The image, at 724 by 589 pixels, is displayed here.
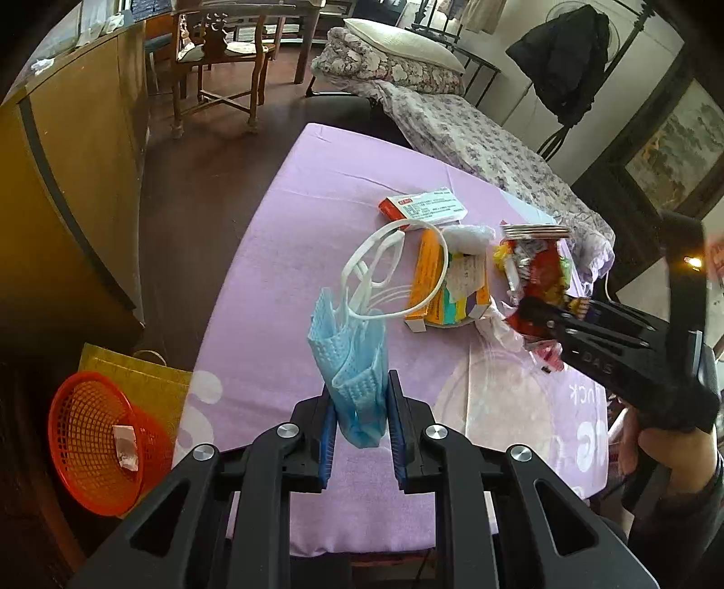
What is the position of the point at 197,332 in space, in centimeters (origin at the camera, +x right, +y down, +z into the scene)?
(-43.8, 6.5, 64.1)

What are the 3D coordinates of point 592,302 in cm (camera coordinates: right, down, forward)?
(18.5, -0.4, 16.8)

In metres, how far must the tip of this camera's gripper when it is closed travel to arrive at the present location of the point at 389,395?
0.030

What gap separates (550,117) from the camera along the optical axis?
1036mm

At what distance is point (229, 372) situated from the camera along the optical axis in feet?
0.583

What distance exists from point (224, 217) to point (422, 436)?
95.1cm

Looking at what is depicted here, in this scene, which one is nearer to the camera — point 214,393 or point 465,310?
point 214,393

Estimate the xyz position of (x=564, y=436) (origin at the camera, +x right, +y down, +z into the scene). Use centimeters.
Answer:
(22.6, 14.4, 22.7)

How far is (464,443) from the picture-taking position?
72 millimetres

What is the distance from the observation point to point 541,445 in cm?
21.5

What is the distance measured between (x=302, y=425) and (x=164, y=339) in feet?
2.392

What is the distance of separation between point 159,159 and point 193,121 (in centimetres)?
37.3

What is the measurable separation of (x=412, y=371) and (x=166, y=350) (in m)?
0.675

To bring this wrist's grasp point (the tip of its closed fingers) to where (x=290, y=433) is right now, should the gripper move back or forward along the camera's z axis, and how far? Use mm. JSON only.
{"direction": "back", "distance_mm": 52}

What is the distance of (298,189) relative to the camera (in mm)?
276

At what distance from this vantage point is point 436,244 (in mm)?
252

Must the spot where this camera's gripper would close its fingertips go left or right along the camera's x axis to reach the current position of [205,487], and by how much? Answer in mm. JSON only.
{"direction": "left", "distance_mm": 42}

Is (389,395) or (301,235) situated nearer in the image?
(389,395)

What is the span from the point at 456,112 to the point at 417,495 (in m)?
1.587

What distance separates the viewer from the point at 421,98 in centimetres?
110.0

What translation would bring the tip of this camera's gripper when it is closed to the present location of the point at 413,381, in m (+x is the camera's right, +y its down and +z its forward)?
(0.040, 0.023, 0.083)

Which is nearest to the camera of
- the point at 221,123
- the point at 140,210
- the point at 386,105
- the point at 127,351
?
the point at 127,351

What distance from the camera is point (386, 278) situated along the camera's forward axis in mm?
238

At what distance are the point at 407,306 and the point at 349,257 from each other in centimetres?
6.9

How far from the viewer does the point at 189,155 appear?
3.024 feet

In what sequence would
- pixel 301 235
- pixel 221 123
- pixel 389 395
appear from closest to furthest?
1. pixel 389 395
2. pixel 301 235
3. pixel 221 123

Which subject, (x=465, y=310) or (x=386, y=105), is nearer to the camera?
(x=465, y=310)
